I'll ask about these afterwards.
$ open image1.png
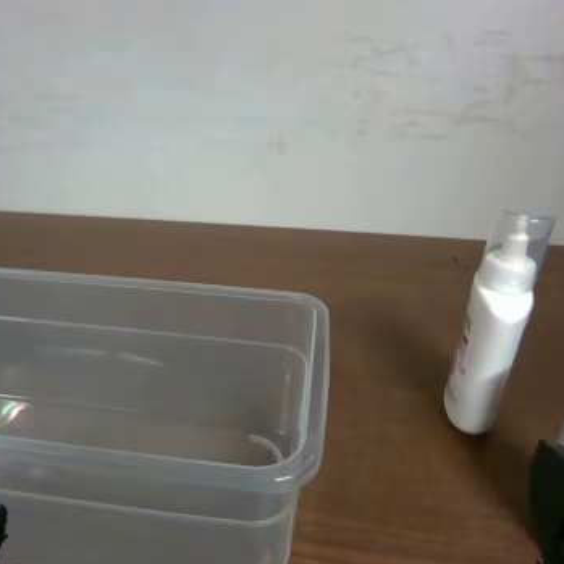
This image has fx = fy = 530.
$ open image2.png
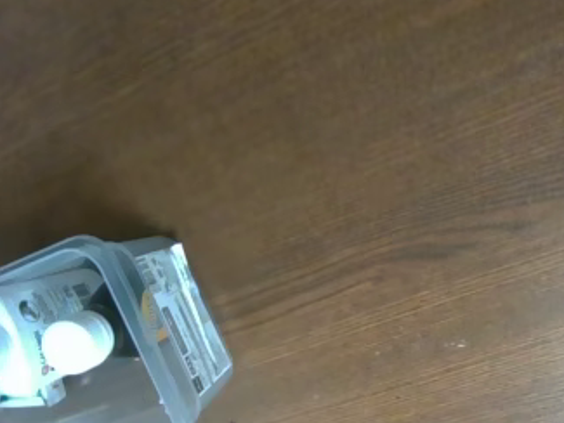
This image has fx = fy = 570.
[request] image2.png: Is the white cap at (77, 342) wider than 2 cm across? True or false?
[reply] true
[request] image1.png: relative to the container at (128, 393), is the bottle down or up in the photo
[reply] up
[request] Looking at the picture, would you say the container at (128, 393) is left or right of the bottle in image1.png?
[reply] left
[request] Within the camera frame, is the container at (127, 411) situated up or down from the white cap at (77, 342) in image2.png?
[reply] down
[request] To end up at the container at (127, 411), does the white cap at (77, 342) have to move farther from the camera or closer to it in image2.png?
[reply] farther
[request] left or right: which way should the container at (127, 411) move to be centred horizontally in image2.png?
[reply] right
